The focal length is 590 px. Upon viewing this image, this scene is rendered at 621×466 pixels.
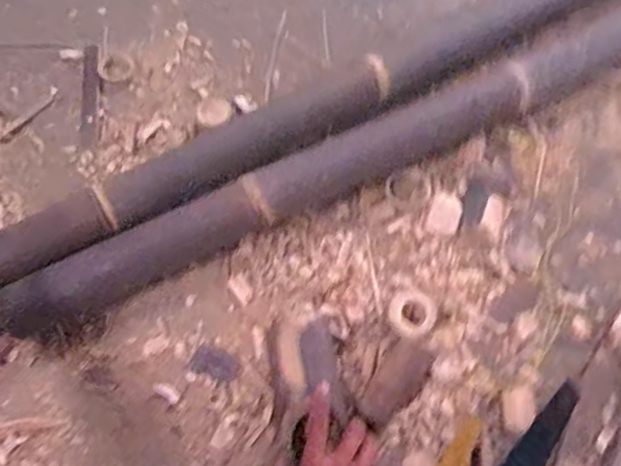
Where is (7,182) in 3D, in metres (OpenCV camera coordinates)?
(-0.401, -0.067, 0.753)

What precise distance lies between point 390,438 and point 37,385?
423mm

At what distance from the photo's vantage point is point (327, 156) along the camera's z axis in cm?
78.2

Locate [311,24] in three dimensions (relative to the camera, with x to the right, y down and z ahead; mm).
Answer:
(1, -326, 922)

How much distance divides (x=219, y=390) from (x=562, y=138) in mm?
594

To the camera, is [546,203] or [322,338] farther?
[546,203]

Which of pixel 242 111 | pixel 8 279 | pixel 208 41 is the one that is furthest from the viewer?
pixel 208 41

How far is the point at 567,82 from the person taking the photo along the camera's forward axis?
86.0 cm

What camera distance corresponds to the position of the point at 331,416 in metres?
0.67

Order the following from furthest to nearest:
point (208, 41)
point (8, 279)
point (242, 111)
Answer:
point (208, 41), point (242, 111), point (8, 279)

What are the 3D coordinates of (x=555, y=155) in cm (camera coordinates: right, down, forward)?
(34.5, -11.0, 85.8)

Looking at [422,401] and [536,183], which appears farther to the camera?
[536,183]

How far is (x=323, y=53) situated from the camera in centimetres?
90.0

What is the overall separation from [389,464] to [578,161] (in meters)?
0.50

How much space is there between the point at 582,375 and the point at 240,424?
0.43 meters

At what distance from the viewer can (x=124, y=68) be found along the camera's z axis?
33.07 inches

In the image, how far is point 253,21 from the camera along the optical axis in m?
0.92

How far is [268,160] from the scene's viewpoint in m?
0.76

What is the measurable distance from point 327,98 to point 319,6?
224 millimetres

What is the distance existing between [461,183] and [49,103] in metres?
0.59

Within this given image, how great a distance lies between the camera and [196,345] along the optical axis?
0.72 m

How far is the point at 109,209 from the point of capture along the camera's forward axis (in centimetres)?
69.1
